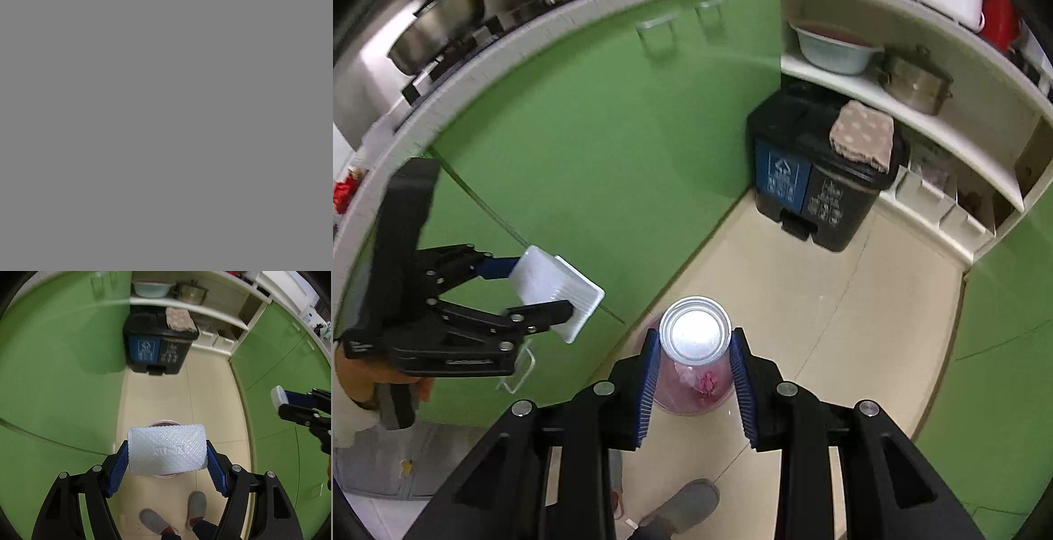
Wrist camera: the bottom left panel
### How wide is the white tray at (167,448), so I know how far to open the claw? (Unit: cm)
Looks like 4.1 centimeters.

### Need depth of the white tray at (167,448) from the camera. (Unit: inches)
It's about 4.0 inches away.

